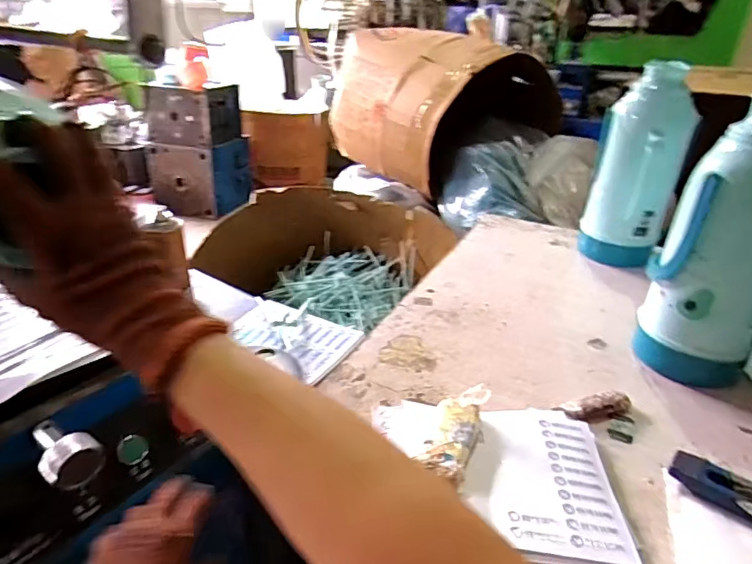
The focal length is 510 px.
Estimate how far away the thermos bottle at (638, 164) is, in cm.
105.4
